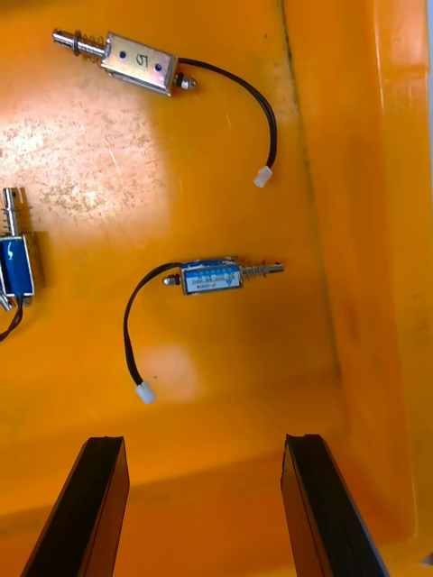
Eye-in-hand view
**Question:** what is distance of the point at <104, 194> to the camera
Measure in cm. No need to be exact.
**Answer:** 18

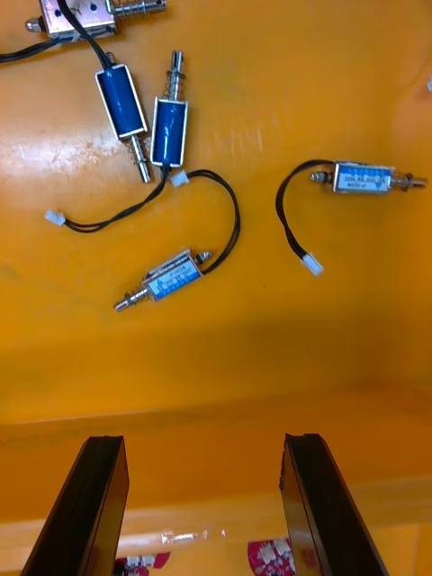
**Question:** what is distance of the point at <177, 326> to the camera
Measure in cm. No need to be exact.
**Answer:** 21

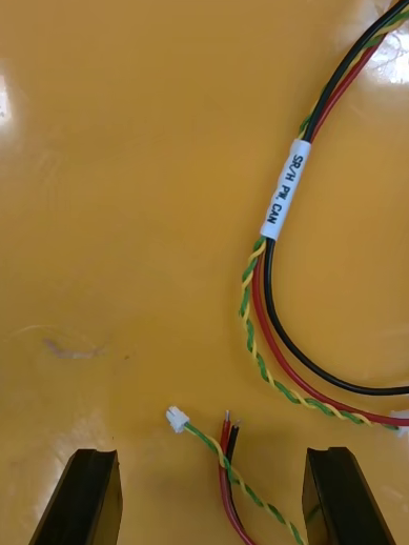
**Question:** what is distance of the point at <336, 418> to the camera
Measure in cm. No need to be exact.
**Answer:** 12

